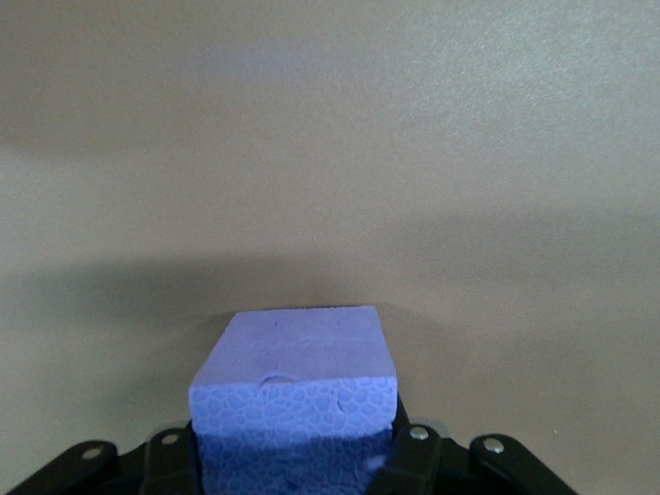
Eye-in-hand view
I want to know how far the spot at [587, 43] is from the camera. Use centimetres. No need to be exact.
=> 16 centimeters.
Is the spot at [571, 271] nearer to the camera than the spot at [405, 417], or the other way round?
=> The spot at [405, 417], by the look of it.
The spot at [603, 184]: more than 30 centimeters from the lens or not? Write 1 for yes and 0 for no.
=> 0
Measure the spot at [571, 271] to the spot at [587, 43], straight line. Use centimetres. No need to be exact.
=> My estimate is 9 centimeters.
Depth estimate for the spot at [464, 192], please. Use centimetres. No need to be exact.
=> It's roughly 17 centimeters from the lens.
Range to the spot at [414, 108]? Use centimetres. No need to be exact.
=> It's 17 centimeters away.
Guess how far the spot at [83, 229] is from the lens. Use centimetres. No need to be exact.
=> 18 centimeters or so.
